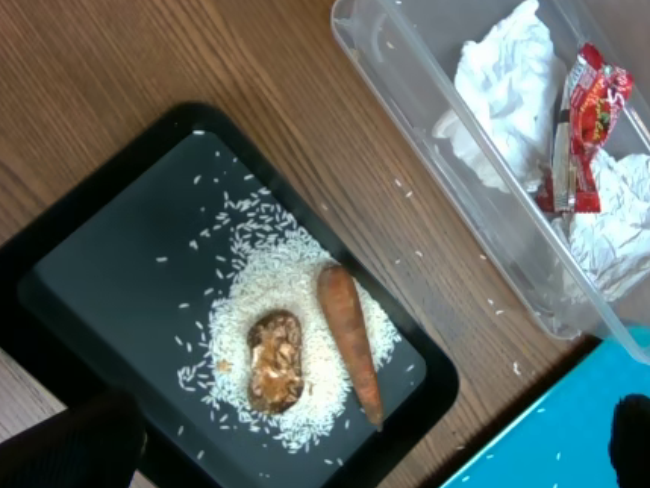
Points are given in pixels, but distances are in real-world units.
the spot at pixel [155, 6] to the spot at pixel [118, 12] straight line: 24 mm
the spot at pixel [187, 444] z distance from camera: 349 mm
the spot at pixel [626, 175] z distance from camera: 369 mm
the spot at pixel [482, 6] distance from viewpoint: 366 mm
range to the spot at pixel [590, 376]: 387 mm
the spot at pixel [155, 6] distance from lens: 345 mm
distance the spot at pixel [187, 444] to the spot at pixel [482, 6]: 386 mm
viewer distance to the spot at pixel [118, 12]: 342 mm
